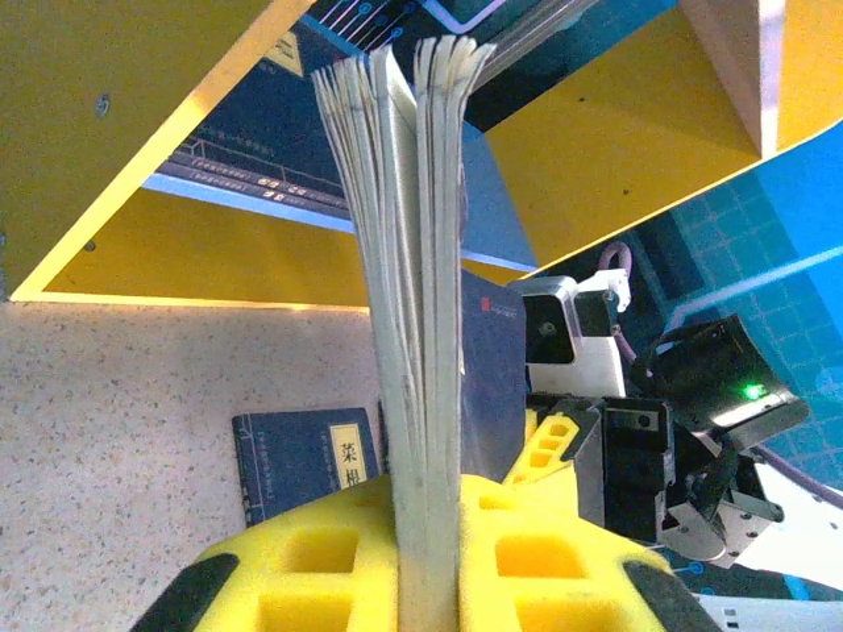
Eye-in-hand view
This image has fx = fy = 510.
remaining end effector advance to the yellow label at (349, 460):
26.7 centimeters
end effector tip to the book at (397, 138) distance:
6.3 centimeters
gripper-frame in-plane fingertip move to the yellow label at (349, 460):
left 6.8 centimeters and down 23.8 centimeters
